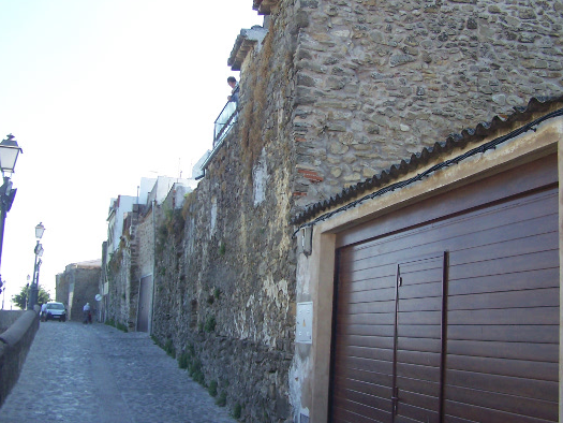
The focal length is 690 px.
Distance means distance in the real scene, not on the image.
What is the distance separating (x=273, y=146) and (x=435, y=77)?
2360 millimetres

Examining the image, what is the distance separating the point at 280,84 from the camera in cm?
955

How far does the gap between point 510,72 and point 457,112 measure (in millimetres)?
1005

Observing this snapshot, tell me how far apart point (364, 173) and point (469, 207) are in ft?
12.6

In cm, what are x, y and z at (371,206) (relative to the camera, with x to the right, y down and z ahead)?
(81, -4, 625)

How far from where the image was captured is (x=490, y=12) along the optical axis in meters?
9.43

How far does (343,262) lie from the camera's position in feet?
23.9

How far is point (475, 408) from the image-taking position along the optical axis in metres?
4.58

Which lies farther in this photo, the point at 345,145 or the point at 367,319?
the point at 345,145

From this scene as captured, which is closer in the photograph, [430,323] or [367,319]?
[430,323]

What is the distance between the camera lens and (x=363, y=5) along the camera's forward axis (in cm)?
908

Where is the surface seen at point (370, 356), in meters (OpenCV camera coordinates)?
(0.82, 1.34, 6.36)

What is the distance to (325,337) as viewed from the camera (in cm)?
727

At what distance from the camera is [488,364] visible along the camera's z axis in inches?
177

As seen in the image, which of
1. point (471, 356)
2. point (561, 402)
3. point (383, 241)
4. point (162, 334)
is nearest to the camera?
point (561, 402)

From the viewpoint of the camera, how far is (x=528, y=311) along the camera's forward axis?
416 cm

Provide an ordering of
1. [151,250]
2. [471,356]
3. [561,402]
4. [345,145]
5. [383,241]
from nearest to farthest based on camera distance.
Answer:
[561,402] < [471,356] < [383,241] < [345,145] < [151,250]

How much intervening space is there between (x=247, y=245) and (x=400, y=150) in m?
3.16

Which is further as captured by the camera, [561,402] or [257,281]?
[257,281]

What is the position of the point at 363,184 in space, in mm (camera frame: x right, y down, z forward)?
(748, -251, 6352)

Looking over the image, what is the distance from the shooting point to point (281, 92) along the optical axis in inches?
371

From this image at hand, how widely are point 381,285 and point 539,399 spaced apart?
247 cm

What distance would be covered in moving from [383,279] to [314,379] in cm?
153
